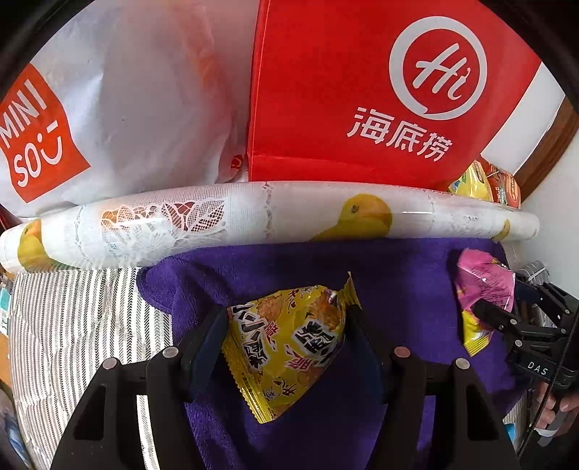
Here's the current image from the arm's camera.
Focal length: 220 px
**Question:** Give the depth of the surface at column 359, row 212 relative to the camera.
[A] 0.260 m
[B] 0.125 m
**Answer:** B

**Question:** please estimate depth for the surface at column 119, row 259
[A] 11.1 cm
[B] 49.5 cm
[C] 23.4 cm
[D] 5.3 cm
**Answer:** A

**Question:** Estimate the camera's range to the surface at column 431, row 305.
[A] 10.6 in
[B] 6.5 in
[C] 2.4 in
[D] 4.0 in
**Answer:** B

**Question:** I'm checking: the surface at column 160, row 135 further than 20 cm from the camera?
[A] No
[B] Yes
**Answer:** A

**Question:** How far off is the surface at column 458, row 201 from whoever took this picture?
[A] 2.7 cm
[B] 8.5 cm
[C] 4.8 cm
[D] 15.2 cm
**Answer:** D

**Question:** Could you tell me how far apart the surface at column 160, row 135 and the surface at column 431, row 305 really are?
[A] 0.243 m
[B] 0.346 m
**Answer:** A

